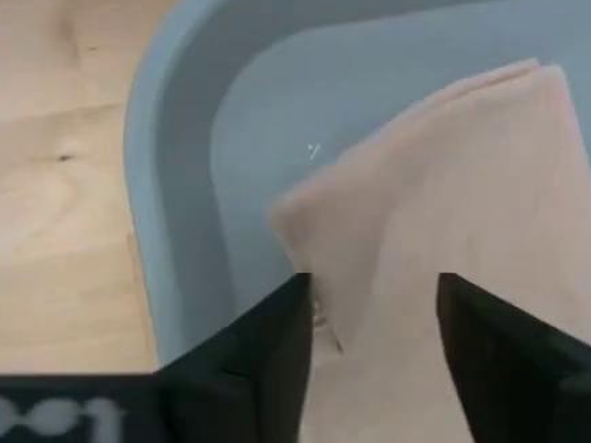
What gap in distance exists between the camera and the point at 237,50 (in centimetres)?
15.7

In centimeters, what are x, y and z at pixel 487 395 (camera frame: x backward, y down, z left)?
(-7.6, 3.1, -3.5)

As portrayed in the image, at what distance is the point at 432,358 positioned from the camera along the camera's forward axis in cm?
14.7

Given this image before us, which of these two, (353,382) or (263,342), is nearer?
(263,342)

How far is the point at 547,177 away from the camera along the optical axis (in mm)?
145

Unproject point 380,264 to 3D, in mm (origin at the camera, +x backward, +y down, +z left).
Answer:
(-142, 14, -28)

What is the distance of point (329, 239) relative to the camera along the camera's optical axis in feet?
0.447

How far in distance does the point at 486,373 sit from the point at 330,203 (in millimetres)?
71

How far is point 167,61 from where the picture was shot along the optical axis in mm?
147

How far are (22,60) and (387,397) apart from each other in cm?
17.4

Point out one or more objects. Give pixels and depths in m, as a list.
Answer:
- tan napkin (472, 201): 0.144 m

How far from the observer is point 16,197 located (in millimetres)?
162

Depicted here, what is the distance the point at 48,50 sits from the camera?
163 millimetres

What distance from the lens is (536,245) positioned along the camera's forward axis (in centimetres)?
14.4

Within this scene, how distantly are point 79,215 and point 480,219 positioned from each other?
0.457 feet

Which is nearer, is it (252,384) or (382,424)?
(252,384)

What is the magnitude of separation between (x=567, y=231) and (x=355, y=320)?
8.1 centimetres
